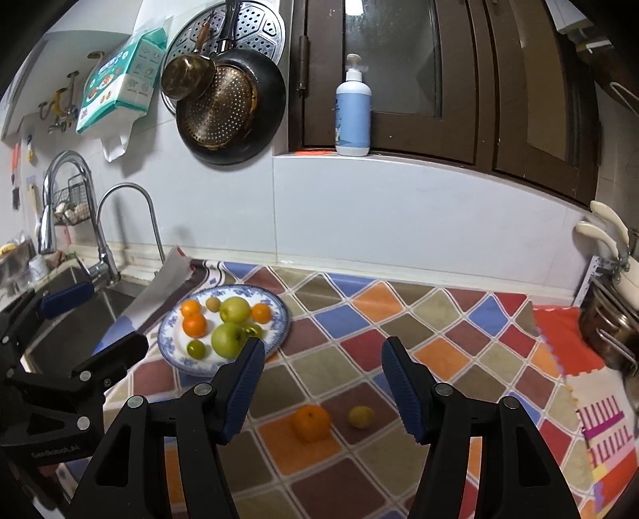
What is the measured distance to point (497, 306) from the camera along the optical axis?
38.4cm

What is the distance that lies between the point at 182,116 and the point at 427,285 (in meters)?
0.55

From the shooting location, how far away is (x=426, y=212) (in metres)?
0.39

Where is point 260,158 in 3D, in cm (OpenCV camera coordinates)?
(-11.1, -20.6, 39.2)

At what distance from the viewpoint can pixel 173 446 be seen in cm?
18.4

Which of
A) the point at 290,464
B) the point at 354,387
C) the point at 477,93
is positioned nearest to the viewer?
the point at 290,464

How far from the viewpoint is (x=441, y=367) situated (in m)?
0.30

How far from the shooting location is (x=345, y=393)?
0.28 meters

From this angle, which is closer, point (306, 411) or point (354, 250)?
point (306, 411)

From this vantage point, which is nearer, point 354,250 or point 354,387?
point 354,387

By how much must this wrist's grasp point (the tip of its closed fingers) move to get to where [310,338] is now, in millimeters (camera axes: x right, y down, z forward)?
(-19, 59, 231)

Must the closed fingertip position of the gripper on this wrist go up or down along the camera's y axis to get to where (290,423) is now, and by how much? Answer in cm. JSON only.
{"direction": "down", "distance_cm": 12.8}

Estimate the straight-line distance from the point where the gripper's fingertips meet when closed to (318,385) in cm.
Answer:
18.5

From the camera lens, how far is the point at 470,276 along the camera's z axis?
0.42m

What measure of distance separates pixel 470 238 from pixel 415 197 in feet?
0.42

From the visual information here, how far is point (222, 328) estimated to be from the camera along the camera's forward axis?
300mm

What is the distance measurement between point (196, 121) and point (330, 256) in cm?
36.0

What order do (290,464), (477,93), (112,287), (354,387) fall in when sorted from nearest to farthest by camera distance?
1. (290,464)
2. (354,387)
3. (477,93)
4. (112,287)

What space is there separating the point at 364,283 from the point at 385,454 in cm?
28.9

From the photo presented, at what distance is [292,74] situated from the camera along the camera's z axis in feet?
1.14

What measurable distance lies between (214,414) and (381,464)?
0.701 ft

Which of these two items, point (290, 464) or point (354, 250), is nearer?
point (290, 464)

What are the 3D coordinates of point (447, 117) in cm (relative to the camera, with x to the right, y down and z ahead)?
(23.4, -29.5, 35.0)

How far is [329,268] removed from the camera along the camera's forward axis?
1.518ft

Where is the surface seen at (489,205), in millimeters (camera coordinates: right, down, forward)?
(293, -122, 350)

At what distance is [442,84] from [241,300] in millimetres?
532

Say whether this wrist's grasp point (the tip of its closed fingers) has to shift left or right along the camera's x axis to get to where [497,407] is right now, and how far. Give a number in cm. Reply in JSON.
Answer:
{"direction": "right", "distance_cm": 6.1}
